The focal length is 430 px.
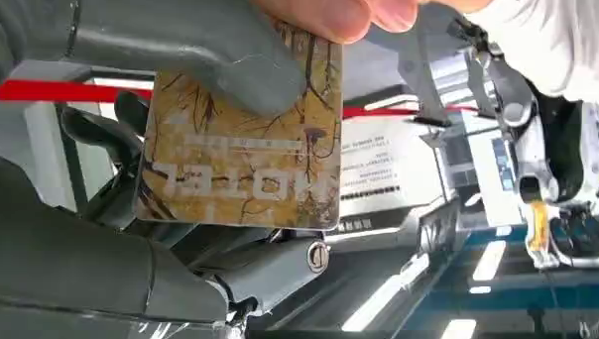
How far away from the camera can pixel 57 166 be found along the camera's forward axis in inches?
132.31

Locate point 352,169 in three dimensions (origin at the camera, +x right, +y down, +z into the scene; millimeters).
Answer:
(790, 4, 6483)

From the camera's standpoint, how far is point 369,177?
20.843ft

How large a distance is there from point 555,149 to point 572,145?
0.056 meters

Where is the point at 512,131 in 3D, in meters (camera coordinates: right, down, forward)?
(0.752, -0.136, 1.529)

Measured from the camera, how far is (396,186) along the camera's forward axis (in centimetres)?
614.2

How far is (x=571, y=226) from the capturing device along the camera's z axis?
1724 millimetres

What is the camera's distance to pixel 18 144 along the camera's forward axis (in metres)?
3.568

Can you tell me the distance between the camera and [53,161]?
132.76 inches

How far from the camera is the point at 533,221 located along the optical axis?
167.6 cm

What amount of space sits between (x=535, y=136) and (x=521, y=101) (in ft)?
0.430

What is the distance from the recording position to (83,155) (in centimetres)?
322.6
